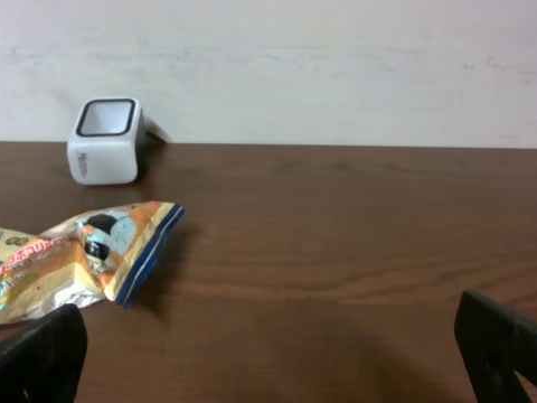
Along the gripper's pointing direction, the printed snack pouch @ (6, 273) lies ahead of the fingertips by 164 mm.
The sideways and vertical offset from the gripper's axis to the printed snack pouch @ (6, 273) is 207 mm left and 102 mm down.
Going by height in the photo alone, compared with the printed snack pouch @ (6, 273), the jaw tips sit lower.
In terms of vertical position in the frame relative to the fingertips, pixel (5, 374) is further down.
